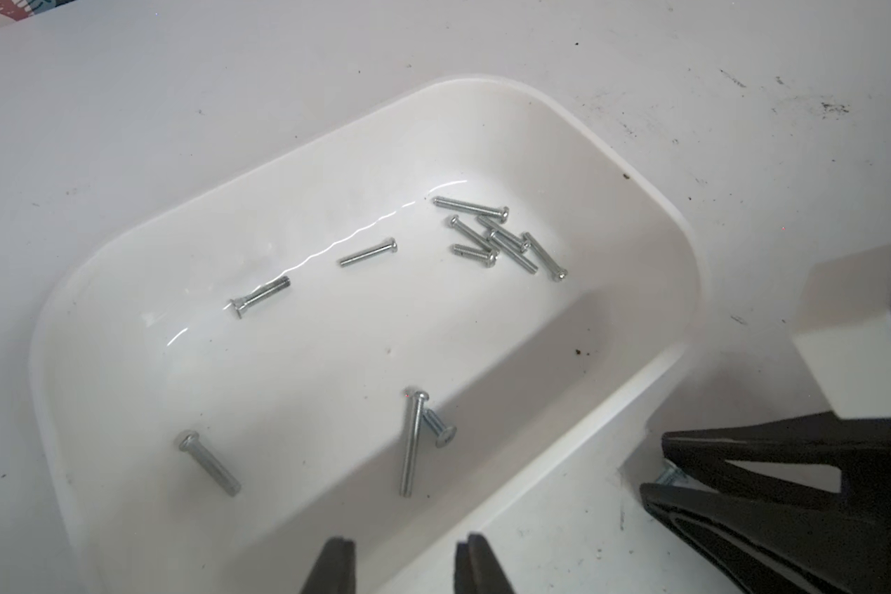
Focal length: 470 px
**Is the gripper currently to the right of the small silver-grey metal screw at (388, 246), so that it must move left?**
Yes.

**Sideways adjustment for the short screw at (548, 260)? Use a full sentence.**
Lining my fingers up with the short screw at (548, 260) takes a sideways move of 0.079m right.

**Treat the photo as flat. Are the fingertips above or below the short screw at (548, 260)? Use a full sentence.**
The fingertips appear below the short screw at (548, 260) in the photo.

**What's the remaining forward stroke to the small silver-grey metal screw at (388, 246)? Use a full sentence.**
The fingertips would draw even with the small silver-grey metal screw at (388, 246) after a forward move of 0.185m.

